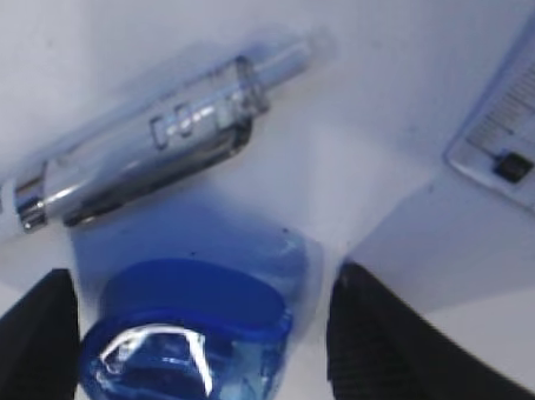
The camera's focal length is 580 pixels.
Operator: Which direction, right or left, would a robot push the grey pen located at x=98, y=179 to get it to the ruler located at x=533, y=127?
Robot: Right
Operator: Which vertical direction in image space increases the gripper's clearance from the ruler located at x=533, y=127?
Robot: Down
